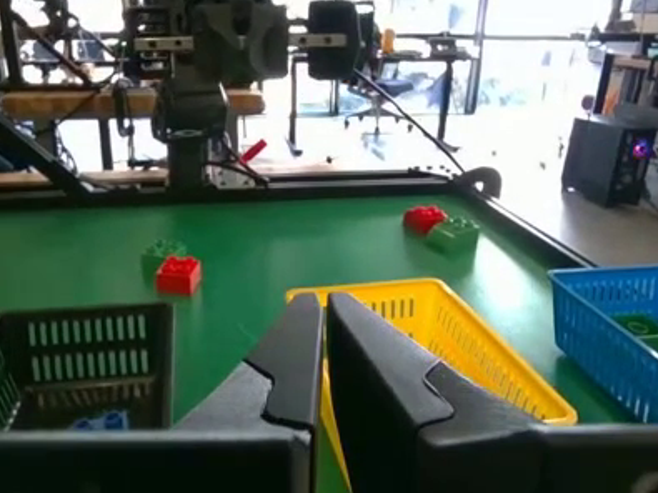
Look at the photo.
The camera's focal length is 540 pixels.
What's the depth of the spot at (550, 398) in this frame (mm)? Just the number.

276

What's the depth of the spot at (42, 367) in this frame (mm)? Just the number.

335

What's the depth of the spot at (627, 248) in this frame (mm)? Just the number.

2741

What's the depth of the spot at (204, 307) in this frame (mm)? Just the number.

452

